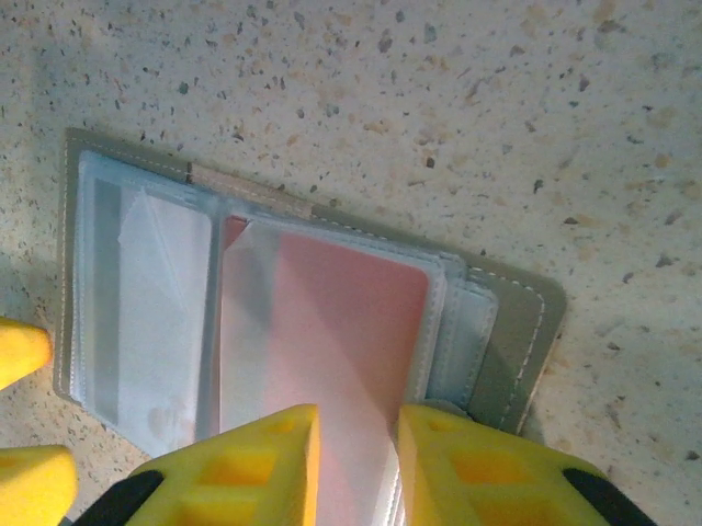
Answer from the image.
Prompt: Swinging the camera to the left, is the holder at pixel [525, 317] lost from view earlier or later than the middle of the current shot?
Response: earlier

Prompt: Suppose the picture is rotated 270 degrees clockwise. Is the holder at pixel [525, 317] then in the bottom or top half?
Response: top

